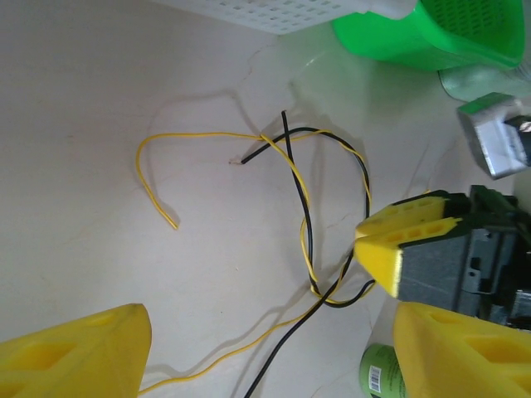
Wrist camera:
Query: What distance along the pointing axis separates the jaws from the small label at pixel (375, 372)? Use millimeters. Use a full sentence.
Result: The remaining forward travel before the fingers are even with the small label at pixel (375, 372) is 120 mm.
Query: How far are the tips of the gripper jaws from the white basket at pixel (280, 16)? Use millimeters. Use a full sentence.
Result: The gap between the jaw tips and the white basket at pixel (280, 16) is about 216 mm.
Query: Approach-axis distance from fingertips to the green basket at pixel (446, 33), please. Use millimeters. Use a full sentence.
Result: Projected onto the approach axis, the distance from the fingertips to the green basket at pixel (446, 33) comes to 220 mm.
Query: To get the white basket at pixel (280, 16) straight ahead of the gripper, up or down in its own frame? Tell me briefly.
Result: It's up.
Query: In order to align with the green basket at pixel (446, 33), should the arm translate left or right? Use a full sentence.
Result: The green basket at pixel (446, 33) lies to the gripper's right.
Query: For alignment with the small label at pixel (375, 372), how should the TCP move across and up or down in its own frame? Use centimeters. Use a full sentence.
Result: The gripper should go 9.3 cm to the right and 18.8 cm down.
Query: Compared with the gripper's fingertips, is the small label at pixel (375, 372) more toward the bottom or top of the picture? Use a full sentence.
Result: The small label at pixel (375, 372) is closer to the bottom edge than the gripper's fingertips.
